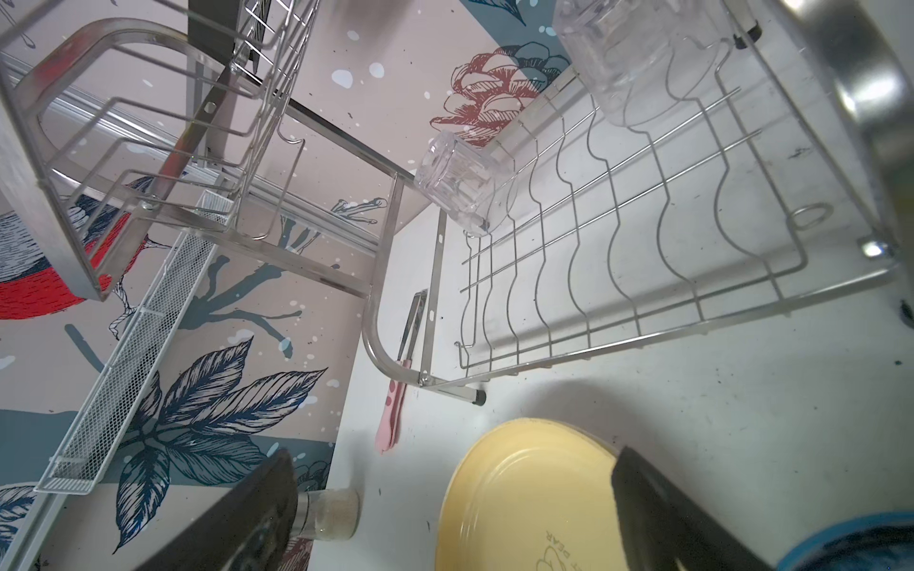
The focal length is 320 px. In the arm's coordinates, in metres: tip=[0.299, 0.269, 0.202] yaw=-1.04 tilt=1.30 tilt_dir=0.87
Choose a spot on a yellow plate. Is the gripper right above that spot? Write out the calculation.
Yellow plate: pixel (528, 510)
Where the gripper would land: (699, 506)
Error right in the picture ≈ -0.106 m
Error up in the picture ≈ 0.004 m
Picture right, in the arm's axes = (cos(yaw), sin(yaw)) = (cos(-1.04), sin(-1.04)) = (0.506, -0.862)
Picture up, in the arm's axes = (-sin(yaw), cos(yaw)) = (0.862, 0.506)
Move = error right × picture right + error up × picture up = -0.106 × (0.506, -0.862) + 0.004 × (0.862, 0.506) = (-0.050, 0.093) m
Target = tip + move = (0.299, 0.269) + (-0.050, 0.093) = (0.249, 0.362) m
Length of the move = √((-0.050)² + 0.093²) = 0.106 m
Lined up (within 0.02 m)? 0.106 ≥ 0.02, so no
